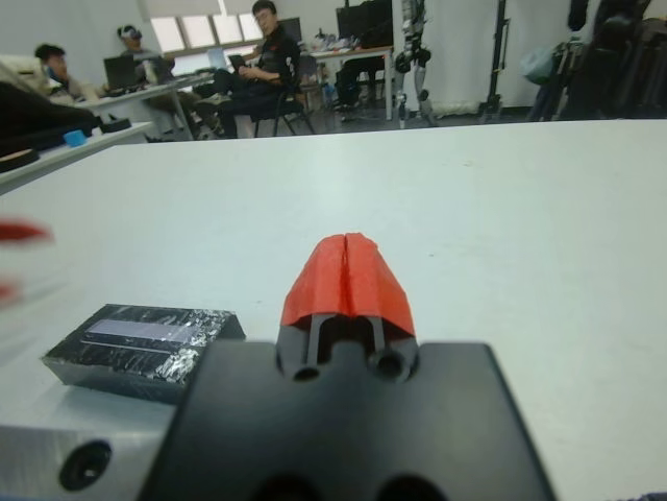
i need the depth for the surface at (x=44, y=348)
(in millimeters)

235

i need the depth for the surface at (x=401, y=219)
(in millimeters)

326

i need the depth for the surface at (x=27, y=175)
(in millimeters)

855

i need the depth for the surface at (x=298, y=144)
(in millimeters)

626

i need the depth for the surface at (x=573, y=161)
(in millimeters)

394

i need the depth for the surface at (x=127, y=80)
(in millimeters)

2637

